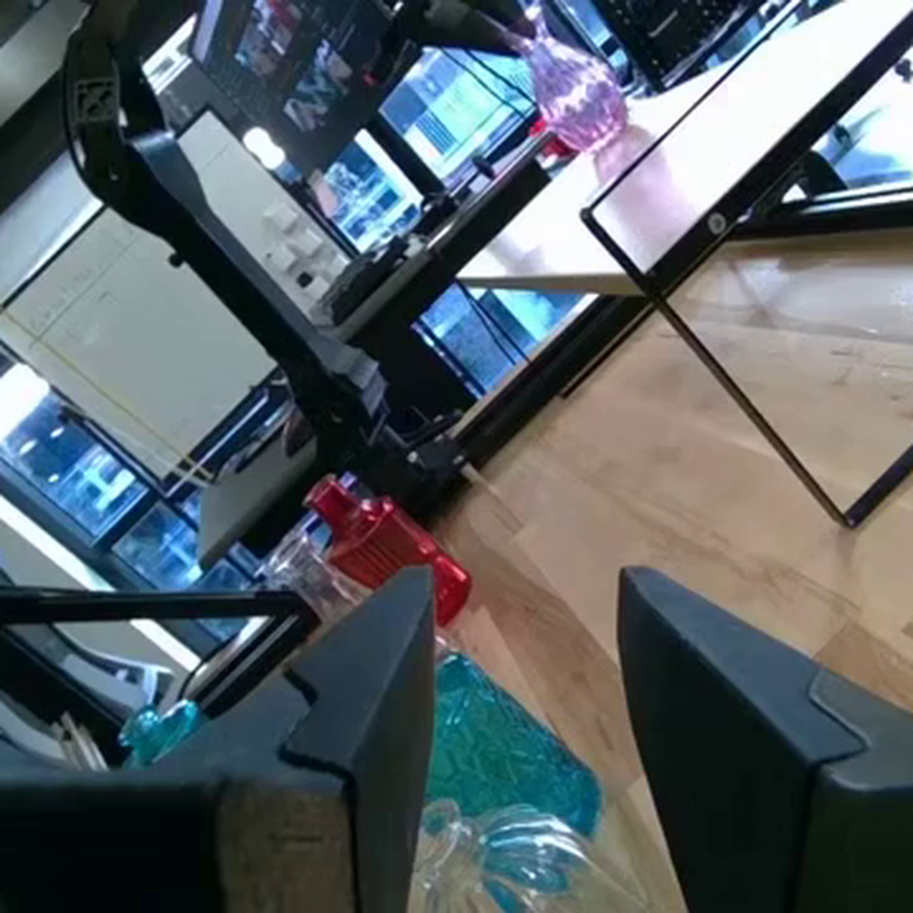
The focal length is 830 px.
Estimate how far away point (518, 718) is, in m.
0.336
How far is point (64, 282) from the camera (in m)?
3.259
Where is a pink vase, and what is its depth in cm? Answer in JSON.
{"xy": [576, 84], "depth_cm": 60.8}
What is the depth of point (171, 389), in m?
3.380
